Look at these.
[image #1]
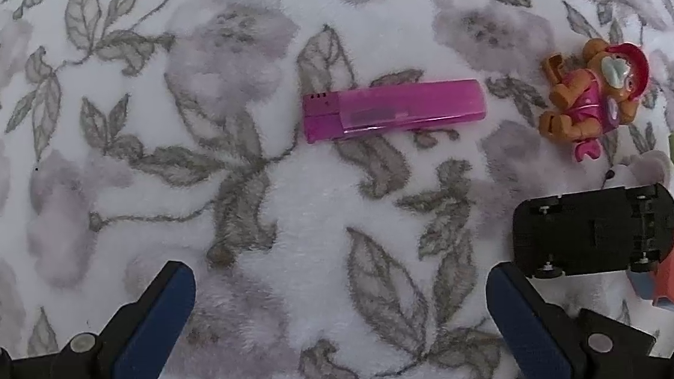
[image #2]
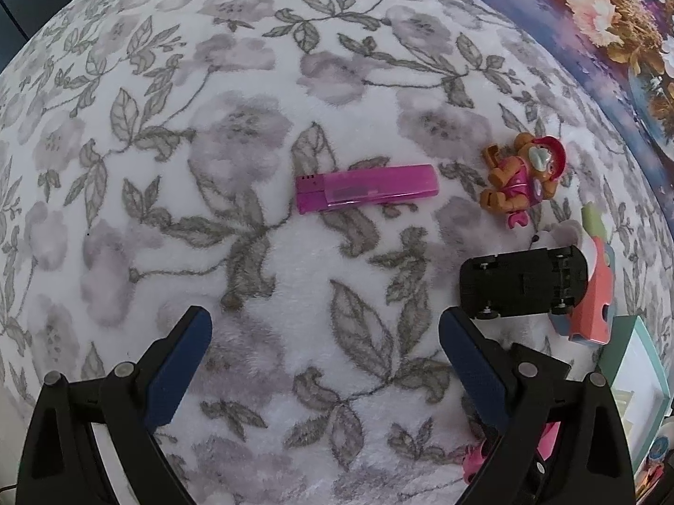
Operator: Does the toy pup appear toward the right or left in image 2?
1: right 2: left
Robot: 1: right
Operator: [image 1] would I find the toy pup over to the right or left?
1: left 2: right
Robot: 2: right
